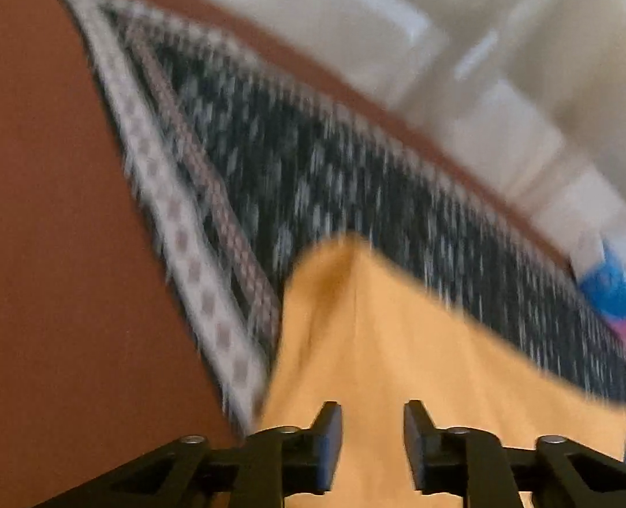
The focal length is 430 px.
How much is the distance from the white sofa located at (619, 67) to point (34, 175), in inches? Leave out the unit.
22.0
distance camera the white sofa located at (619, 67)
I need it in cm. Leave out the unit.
36.8
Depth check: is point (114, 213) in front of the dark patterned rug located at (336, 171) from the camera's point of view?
Yes
